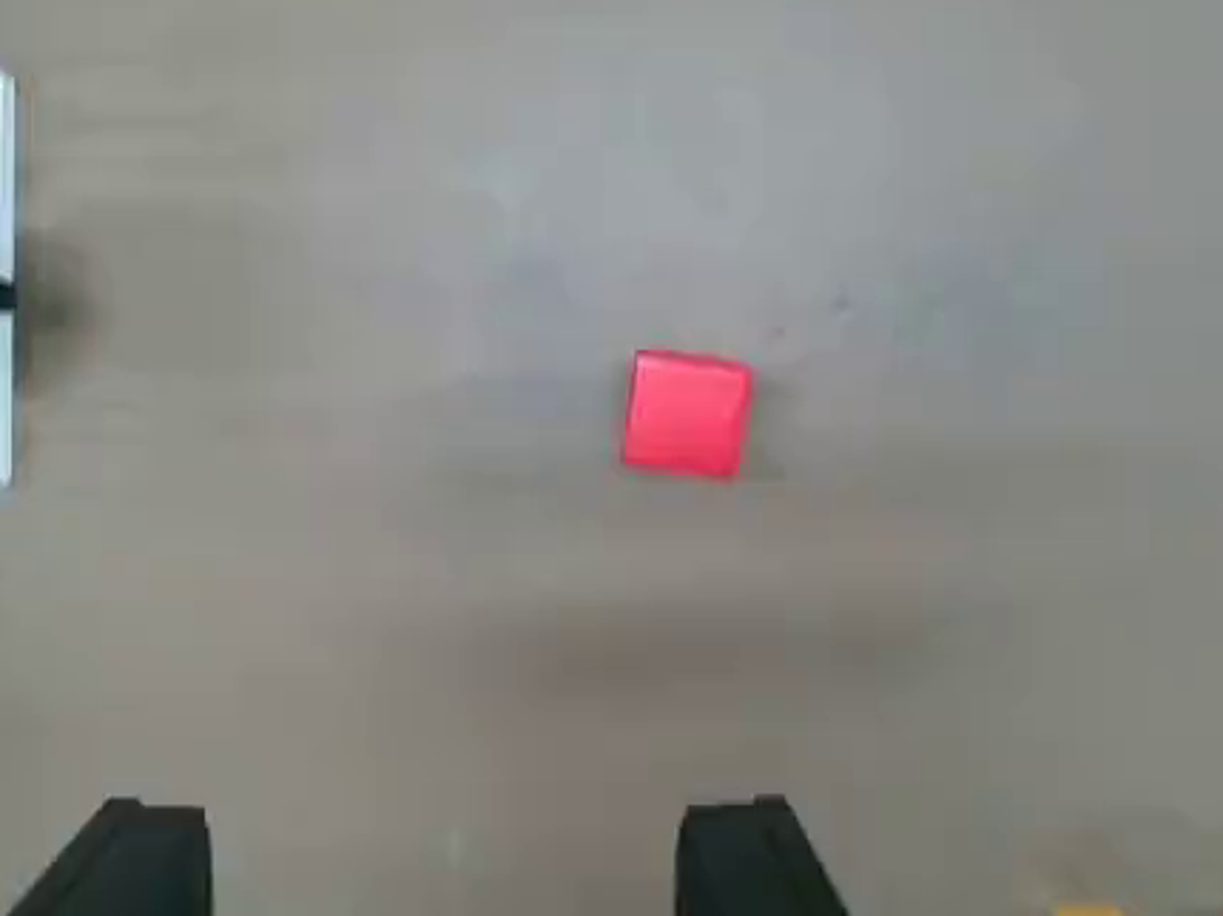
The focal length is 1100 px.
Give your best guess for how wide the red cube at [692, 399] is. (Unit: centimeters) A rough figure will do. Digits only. 5
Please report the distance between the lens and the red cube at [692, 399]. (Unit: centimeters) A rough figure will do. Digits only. 48
